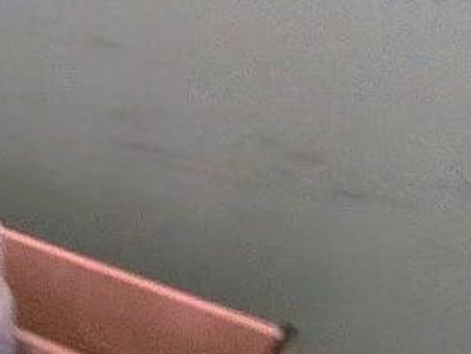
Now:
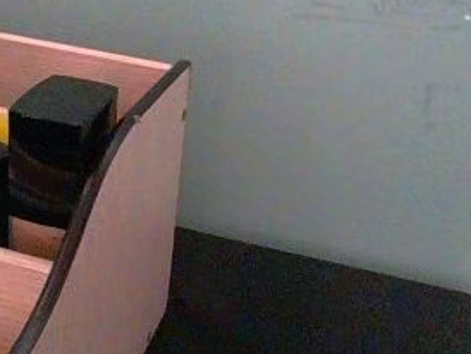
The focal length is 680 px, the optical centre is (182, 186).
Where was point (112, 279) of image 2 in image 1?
out of view
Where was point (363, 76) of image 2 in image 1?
[470, 315]
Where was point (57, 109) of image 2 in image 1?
out of view
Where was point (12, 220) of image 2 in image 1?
out of view
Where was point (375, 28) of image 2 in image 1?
out of view
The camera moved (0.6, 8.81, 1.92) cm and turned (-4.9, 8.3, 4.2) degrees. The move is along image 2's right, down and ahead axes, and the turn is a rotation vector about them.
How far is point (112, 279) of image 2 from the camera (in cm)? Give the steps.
Match in image 1: out of view, so can't triangulate
Depth ≈ 25.1 cm
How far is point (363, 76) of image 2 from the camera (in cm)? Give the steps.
Match in image 1: (470, 315)
Lens distortion: small
With the camera's turn undone = (470, 315) rotated by (4.9, -8.3, -4.2) degrees = (363, 234)
Shift in y = 234 - 76 = 158 px
Pixels from centre = 234 - 186 = 48 px
Depth = (focal length × move down - pixels from centre × move ahead) / shift = (680 × 8.81 - 48 × 1.92) / 158 = (5990.8 - 92.16) / 158 = 5898.64 / 158 = 37.3 cm
